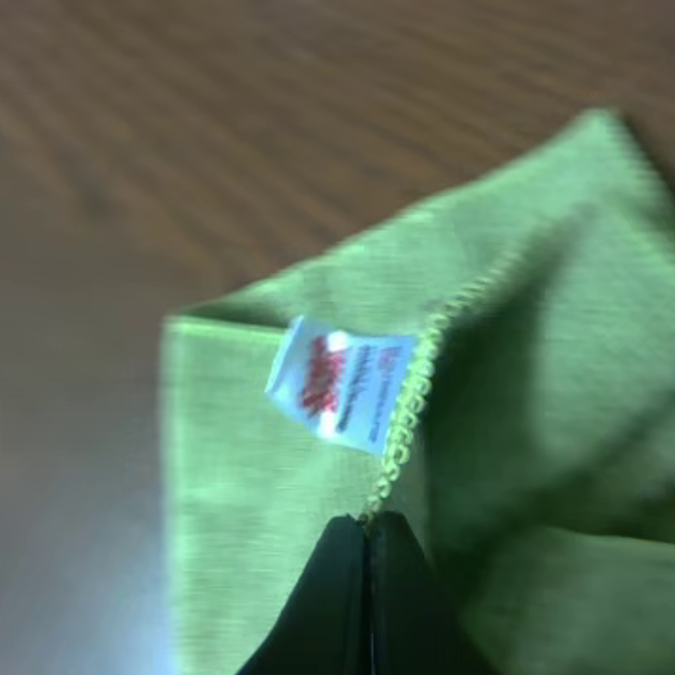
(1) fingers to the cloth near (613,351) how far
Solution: approximately 3.6 in
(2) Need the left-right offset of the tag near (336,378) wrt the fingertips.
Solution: left 0.3 in
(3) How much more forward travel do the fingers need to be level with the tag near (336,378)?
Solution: approximately 3.4 in
